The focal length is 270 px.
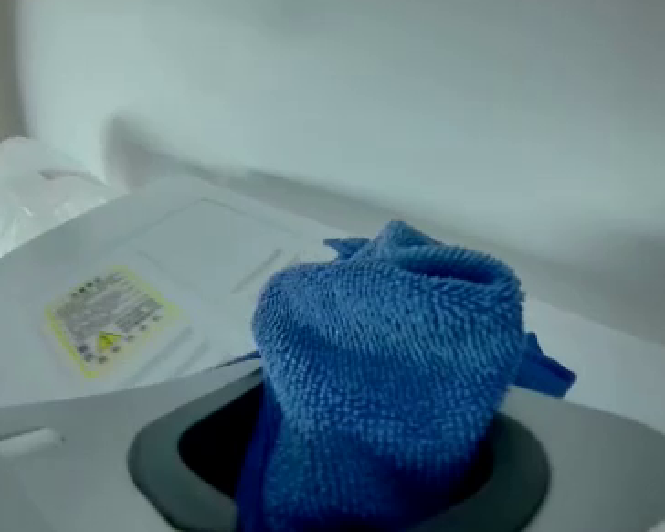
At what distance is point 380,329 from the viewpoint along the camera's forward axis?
0.075m

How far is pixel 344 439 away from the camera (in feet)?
0.224

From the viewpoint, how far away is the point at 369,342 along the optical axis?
76mm

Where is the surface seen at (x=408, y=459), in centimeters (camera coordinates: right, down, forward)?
(2.0, 5.2, 6.6)

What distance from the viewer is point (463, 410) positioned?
0.067 meters

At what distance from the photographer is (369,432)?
0.224 ft

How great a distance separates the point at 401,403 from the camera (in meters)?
0.071

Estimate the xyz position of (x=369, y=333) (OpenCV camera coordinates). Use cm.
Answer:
(1.0, 1.9, 7.6)

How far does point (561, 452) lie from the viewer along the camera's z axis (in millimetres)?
49

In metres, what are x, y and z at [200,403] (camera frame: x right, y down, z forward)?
(-0.038, 0.040, 0.073)

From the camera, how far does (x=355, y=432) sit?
6.9 cm

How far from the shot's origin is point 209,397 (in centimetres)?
7.6
